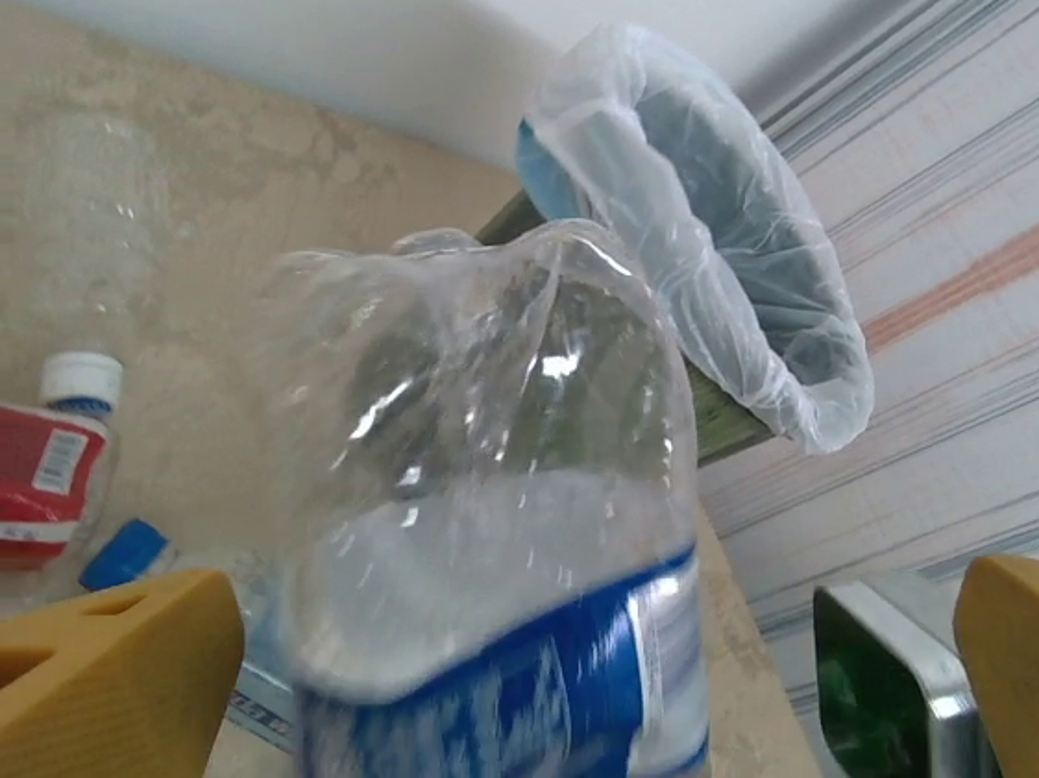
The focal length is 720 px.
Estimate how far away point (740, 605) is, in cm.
70.7
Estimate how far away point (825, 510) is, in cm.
74.4
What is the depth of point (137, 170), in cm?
44.8
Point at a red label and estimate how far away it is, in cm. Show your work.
Location: (50, 449)
Edges: (54, 413), (54, 557)
Size in the image = 557 − 413 = 144 px
True size ≈ 5.6 cm
Depth = focal length × true size / size in the image = 720 × 5.6 / 144 = 28.0 cm
